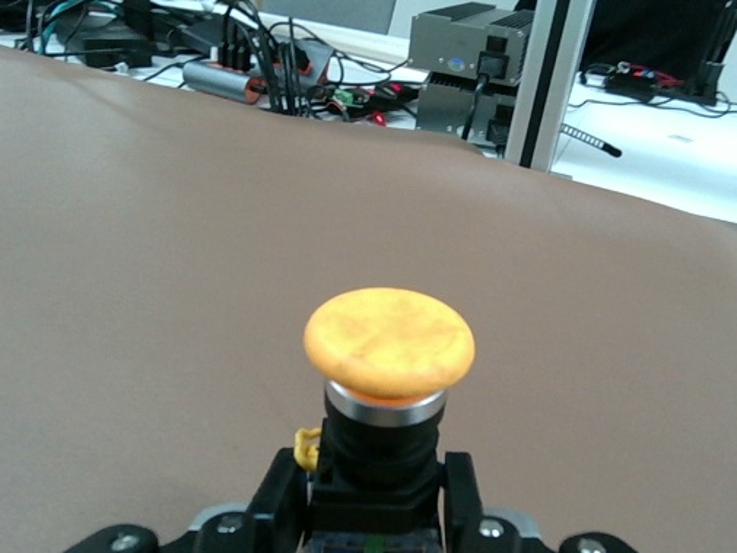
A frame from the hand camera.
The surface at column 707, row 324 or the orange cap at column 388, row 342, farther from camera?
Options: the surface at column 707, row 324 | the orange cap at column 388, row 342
the surface at column 707, row 324
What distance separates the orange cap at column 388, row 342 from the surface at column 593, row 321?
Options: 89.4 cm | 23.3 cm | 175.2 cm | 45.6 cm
23.3 cm
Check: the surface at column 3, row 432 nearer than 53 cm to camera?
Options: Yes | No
Yes
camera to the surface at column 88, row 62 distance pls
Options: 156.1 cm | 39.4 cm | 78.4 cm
78.4 cm
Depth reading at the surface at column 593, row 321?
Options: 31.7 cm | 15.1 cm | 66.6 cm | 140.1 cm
31.7 cm
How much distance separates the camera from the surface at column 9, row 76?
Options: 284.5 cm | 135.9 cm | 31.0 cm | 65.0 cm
65.0 cm
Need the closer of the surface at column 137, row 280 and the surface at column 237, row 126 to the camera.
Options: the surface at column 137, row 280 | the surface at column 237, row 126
the surface at column 137, row 280
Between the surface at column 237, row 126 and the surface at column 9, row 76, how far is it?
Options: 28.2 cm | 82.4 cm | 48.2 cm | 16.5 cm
28.2 cm
